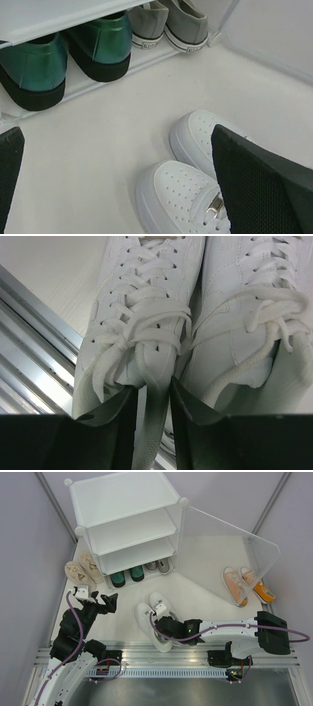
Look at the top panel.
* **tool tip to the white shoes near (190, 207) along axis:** 1.6in.
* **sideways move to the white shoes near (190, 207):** Right 3.2in.
